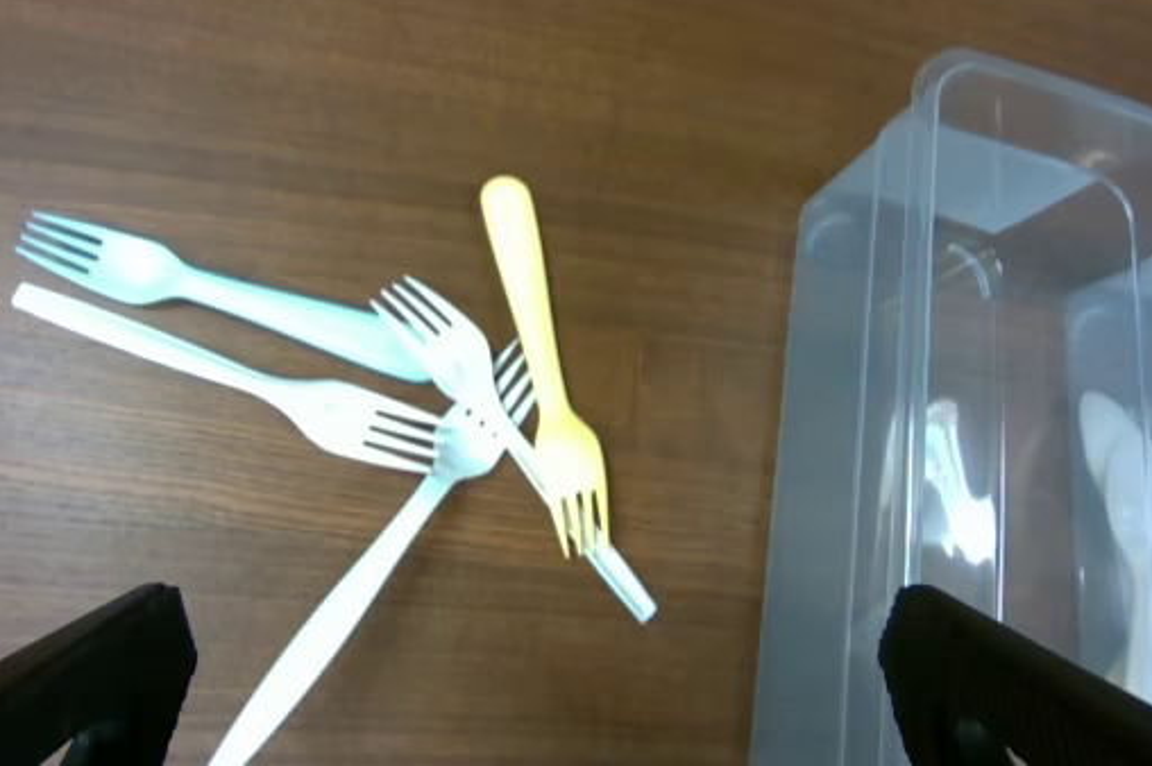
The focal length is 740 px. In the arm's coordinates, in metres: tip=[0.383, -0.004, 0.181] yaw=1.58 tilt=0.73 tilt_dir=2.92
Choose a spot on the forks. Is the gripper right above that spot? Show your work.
Forks: pixel (463, 404)
Spot straight below the gripper: (438, 570)
Offset right in the picture ≈ 0.007 m
Offset up in the picture ≈ 0.064 m
Picture right, in the arm's axes = (cos(yaw), sin(yaw)) = (cos(1.58), sin(1.58)) = (-0.009, 1.000)
Picture up, in the arm's axes = (-sin(yaw), cos(yaw)) = (-1.000, -0.009)
Move = offset right × picture right + offset up × picture up = 0.007 × (-0.009, 1.000) + 0.064 × (-1.000, -0.009) = (-0.064, 0.006) m
Target = tip + move = (0.383, -0.004) + (-0.064, 0.006) = (0.319, 0.002) m
Length of the move = √((-0.064)² + 0.006²) = 0.064 m
Lined up (within 0.02 m)? 0.064 ≥ 0.02, so no
